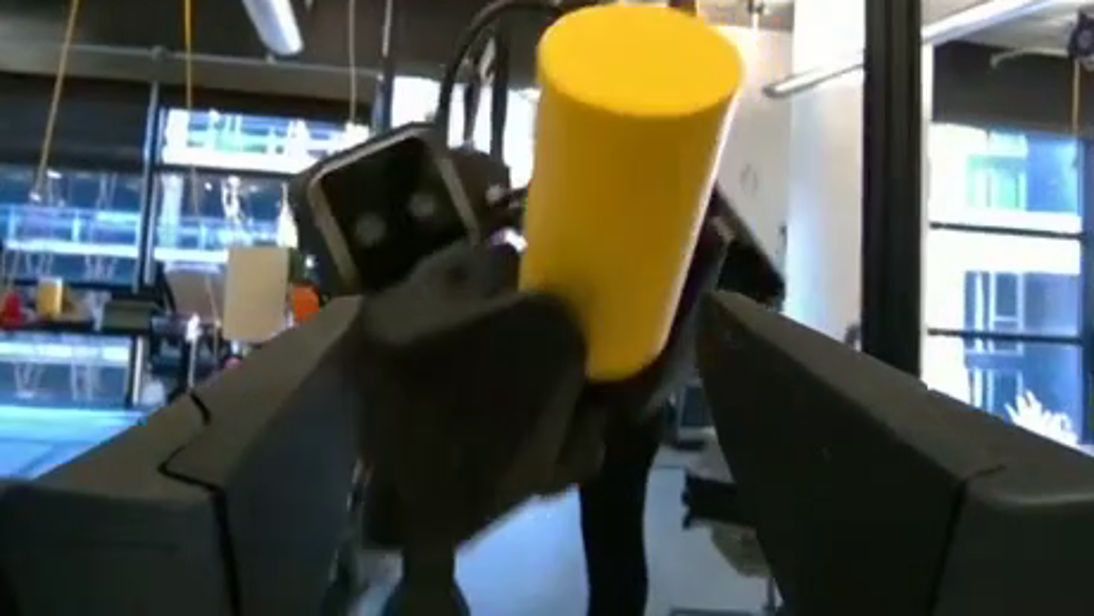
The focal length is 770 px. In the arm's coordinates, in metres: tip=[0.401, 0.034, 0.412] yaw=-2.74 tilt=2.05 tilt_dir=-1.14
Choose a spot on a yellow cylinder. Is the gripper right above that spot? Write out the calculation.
Yellow cylinder: pixel (638, 67)
Going straight down, the gripper lands at: (530, 330)
Offset right in the image ~ 0.012 m
Offset up in the image ~ -0.006 m, ignoring height (the point only appears above the landing spot because of the viewpoint)
Image right, in the arm's axes = (cos(yaw), sin(yaw)) = (cos(-2.74), sin(-2.74)) = (-0.920, -0.391)
Image up, in the arm's axes = (-sin(yaw), cos(yaw)) = (0.391, -0.920)
Move = offset right * image right + offset up * image up = 0.012 * (-0.920, -0.391) + (-0.006) * (0.391, -0.920) = (-0.013, 0.001) m
Target = tip + move = (0.401, 0.034) + (-0.013, 0.001) = (0.388, 0.035) m
Distance to move = sqrt((-0.013)**2 + 0.001**2) = 0.013 m
Lined up (within 0.02 m)? 0.013 < 0.02, so yes
